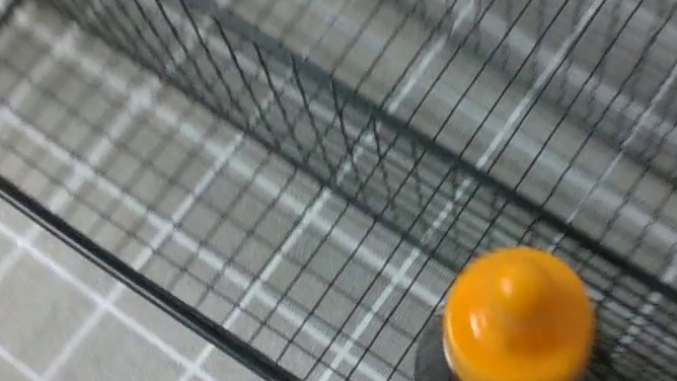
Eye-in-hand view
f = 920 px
Out of point (468,127) and point (519,348), closest to the camera is point (519,348).
From where the picture was taken, point (554,89) is about 16.5 in away.
A straight line from point (641,10) to point (554,89) would be 2.2 in long.
